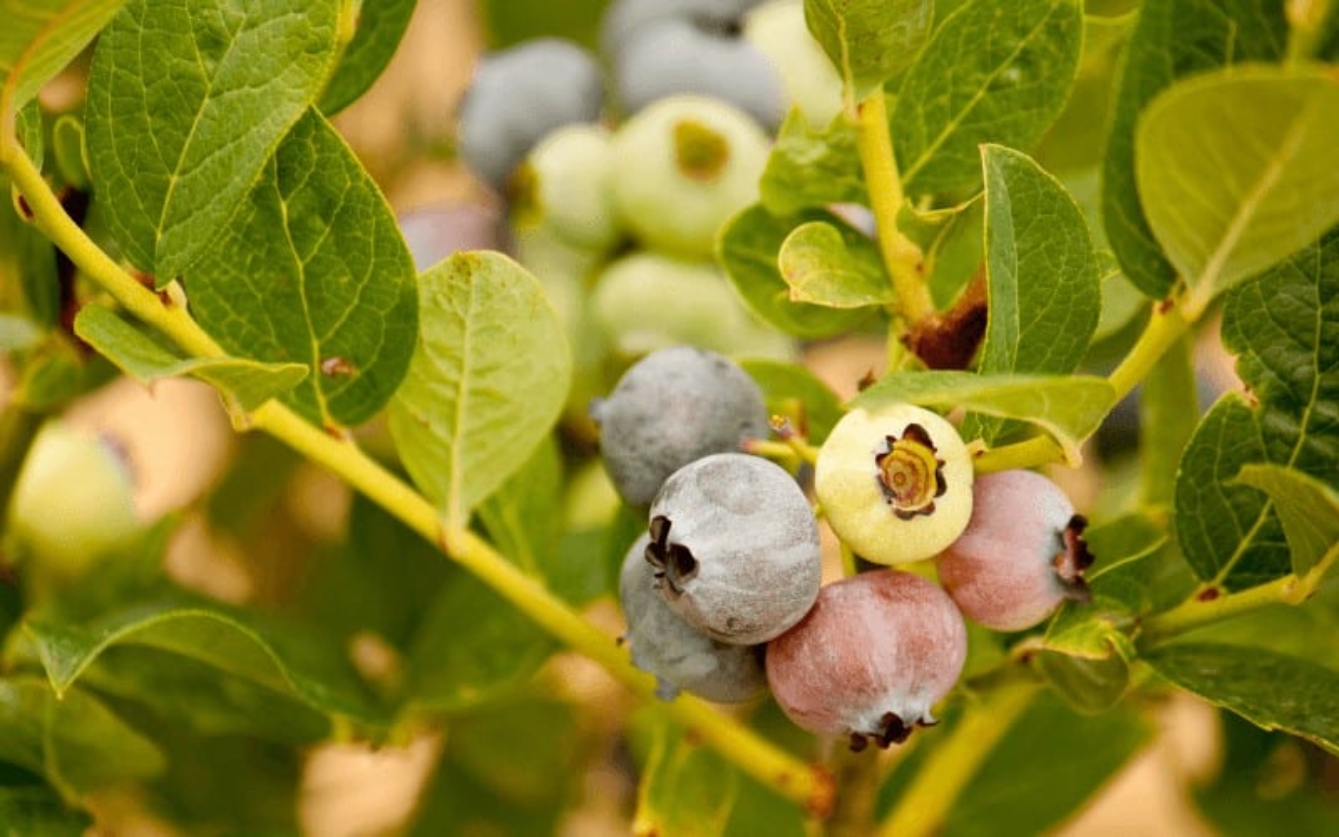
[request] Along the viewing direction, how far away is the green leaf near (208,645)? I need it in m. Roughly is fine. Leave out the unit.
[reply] 0.14
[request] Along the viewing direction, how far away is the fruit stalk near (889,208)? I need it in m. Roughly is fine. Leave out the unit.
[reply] 0.14
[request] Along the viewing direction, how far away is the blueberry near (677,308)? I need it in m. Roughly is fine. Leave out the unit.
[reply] 0.17
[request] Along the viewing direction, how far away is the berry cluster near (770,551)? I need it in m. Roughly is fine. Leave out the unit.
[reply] 0.12
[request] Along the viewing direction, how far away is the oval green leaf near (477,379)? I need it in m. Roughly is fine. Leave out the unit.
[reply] 0.14
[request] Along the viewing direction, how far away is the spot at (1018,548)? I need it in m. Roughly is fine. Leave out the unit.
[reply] 0.12
